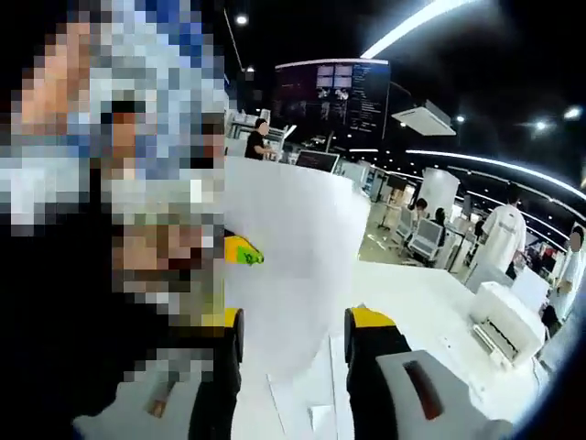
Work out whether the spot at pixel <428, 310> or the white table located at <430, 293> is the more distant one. white table located at <430, 293>
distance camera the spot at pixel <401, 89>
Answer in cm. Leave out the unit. 209.1
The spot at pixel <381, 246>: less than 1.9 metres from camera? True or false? false
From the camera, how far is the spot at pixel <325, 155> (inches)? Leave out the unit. 31.7
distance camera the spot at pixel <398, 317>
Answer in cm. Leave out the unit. 44.3
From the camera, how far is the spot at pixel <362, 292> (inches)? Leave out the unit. 21.2
